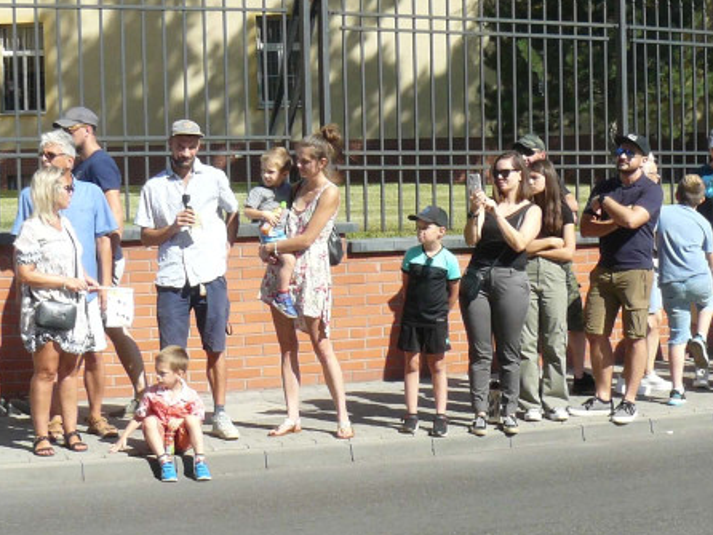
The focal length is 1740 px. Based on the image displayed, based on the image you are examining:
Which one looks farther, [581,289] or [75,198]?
[581,289]

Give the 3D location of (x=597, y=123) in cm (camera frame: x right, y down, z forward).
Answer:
(212, -127, 1529)

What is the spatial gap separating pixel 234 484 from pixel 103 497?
2.58ft

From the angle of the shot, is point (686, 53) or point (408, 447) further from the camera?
point (686, 53)

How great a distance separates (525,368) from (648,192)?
1.55 metres

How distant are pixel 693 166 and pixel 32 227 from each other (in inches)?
270

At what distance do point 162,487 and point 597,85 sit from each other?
6.80 metres

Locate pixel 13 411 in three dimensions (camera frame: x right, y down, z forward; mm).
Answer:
(-2393, 1006, 12214)

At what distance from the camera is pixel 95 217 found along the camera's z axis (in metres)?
11.4

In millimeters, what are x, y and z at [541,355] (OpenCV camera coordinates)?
(1325, 631, 12420)

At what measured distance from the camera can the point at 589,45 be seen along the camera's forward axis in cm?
1507

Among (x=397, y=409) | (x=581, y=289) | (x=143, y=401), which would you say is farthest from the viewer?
(x=581, y=289)

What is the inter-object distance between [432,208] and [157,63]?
908 inches

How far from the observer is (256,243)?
13.3m

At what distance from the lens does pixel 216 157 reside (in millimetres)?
14115

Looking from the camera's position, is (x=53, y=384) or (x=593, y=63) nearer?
(x=53, y=384)

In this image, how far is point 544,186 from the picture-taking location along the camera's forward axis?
39.2 ft

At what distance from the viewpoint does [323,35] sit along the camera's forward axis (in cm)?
1376

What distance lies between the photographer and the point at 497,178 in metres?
11.7

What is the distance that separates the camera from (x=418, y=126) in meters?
14.2

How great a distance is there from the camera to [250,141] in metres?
13.8

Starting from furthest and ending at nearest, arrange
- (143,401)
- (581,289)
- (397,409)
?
(581,289), (397,409), (143,401)

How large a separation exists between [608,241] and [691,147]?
370 cm
